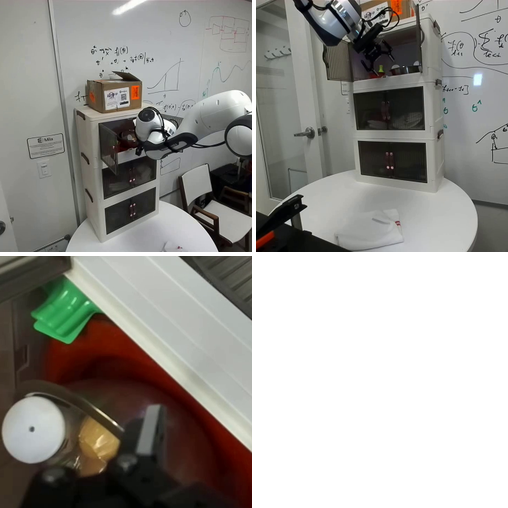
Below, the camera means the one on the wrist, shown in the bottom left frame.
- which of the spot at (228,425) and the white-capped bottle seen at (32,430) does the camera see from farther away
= white-capped bottle seen at (32,430)
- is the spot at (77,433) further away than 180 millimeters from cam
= Yes.
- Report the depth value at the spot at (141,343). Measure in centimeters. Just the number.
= 23.8
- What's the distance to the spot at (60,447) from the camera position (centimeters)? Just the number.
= 29.5
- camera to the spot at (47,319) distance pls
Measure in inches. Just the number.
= 11.1
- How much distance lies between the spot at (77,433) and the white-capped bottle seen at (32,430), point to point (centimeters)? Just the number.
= 3.0
